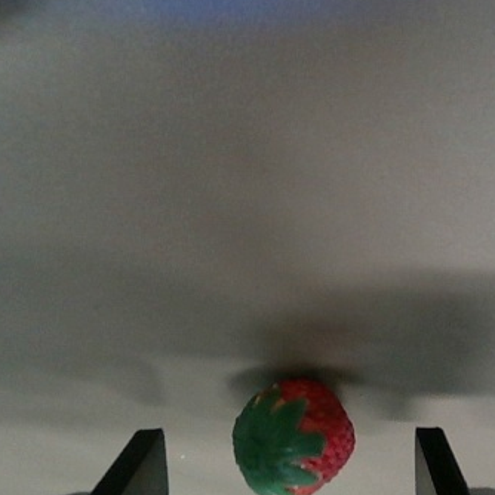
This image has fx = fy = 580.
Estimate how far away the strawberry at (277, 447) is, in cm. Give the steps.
Real size ~ 3.3 cm
Edge pixels: (240, 471), (344, 407)
Apparent size = sqrt((344 - 240)**2 + (471 - 407)**2) = 122 px
Depth = focal length * real size / apparent size = 580 * 3.3 / 122 = 15.7 cm
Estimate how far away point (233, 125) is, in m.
0.116
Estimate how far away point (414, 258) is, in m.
0.134
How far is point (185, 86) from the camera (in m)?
0.111
